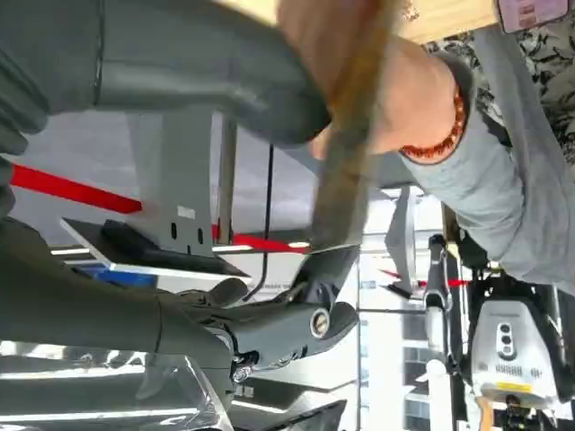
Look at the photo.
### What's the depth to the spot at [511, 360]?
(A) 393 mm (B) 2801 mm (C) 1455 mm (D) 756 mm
C

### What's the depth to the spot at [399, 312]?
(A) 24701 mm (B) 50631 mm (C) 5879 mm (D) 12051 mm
C

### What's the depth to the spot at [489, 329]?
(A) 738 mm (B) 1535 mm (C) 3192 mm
B

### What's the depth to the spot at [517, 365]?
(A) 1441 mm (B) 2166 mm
A

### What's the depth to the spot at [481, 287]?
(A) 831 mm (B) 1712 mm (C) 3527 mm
B

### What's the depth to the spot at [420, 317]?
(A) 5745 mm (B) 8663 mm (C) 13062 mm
A

